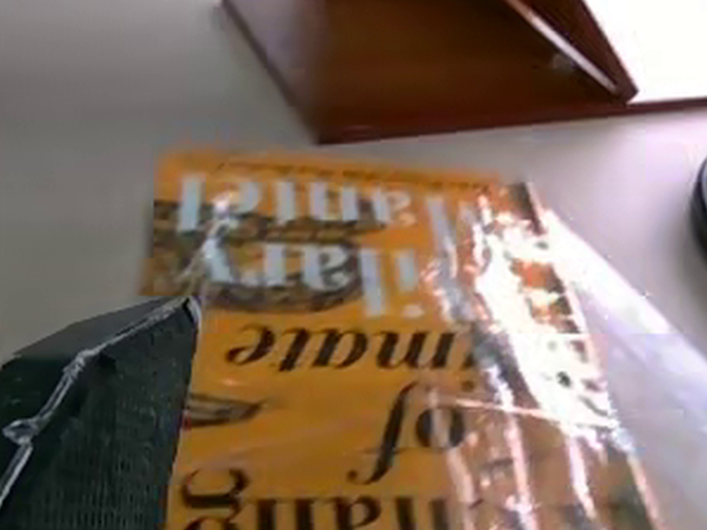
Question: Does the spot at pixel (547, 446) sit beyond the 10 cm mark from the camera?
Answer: Yes.

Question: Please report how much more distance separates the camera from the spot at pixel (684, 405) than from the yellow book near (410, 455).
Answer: ~8.2 cm.

